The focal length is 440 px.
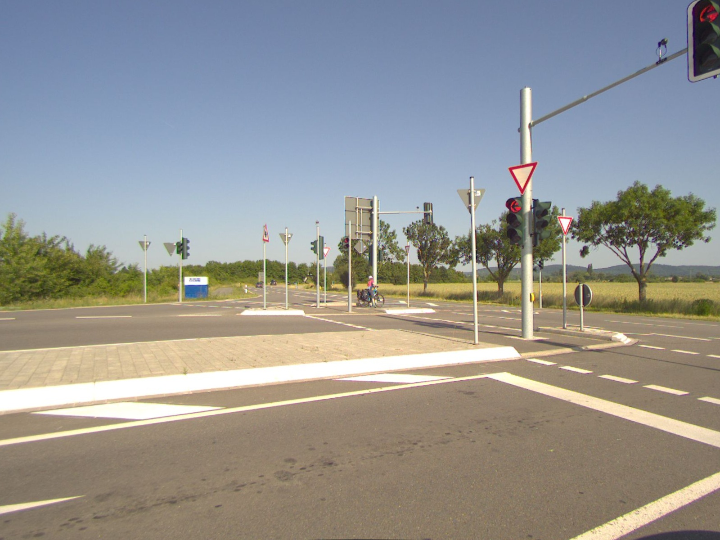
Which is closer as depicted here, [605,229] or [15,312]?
[15,312]

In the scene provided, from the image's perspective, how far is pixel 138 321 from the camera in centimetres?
1238

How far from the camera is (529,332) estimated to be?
36.4ft

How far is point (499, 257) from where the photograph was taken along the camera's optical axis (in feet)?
153

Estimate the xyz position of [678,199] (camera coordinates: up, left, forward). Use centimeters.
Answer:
(498, -2343, 3243)

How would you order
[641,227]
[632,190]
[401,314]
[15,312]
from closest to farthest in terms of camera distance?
[15,312] < [401,314] < [632,190] < [641,227]

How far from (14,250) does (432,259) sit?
4316cm

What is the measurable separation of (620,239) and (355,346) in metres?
37.7

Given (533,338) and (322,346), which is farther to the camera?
(533,338)

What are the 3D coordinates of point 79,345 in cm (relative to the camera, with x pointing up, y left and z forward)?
(-122, 473, 752)

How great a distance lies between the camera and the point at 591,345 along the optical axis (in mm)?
9404

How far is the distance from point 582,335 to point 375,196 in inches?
638

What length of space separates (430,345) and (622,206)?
29.7 meters

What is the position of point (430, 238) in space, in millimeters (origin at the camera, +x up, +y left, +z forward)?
(3940, -9271, 58050)

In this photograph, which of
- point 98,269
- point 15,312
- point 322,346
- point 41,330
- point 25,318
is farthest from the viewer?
point 98,269

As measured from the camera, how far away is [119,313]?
1419 cm

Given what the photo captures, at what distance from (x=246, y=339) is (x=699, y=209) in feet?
119

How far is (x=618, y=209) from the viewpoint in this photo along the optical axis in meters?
31.5

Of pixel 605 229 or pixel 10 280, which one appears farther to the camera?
pixel 605 229

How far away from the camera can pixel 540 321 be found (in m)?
14.9

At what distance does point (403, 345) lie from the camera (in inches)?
316

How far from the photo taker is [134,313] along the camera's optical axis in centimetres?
1427

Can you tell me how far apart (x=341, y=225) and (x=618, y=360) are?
18.3 metres
